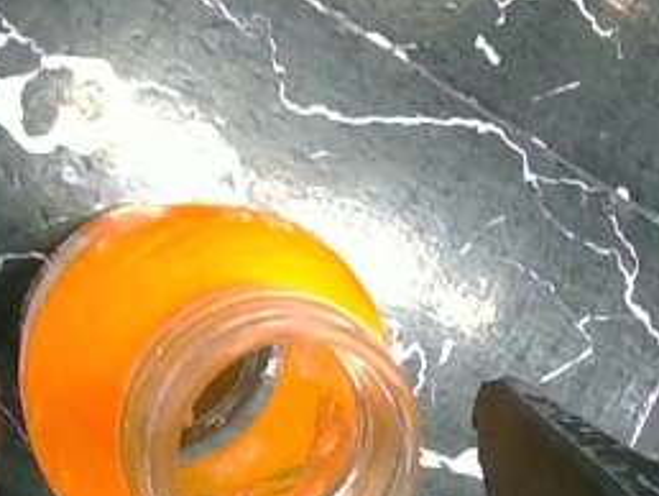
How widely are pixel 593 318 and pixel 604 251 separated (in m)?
0.018

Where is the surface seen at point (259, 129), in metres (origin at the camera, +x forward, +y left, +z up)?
(0.241, 0.017, 0.029)

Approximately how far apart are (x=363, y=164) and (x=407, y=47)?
3.1 centimetres

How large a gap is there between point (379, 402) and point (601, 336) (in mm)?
152

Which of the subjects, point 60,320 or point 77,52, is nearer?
point 60,320

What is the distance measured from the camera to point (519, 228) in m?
0.265

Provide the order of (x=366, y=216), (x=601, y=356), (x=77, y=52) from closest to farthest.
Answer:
(x=77, y=52)
(x=366, y=216)
(x=601, y=356)

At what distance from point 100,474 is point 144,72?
0.382 ft

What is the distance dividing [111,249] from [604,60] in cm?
16.3

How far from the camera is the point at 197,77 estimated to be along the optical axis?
0.236 m

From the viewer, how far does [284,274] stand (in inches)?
5.81

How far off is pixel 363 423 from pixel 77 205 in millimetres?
113

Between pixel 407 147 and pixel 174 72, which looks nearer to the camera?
pixel 174 72

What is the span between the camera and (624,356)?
278 millimetres

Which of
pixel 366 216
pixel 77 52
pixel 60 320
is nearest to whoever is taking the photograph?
pixel 60 320

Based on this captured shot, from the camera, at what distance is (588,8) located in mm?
269

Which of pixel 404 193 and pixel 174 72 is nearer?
pixel 174 72

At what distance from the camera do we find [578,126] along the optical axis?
10.61 inches

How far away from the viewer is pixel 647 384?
281 millimetres

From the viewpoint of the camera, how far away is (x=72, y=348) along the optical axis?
5.88 inches

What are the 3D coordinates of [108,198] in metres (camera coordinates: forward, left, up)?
(0.230, 0.052, 0.012)

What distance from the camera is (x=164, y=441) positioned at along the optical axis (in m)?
0.128

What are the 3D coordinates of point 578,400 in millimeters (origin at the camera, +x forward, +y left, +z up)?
(274, -67, -41)
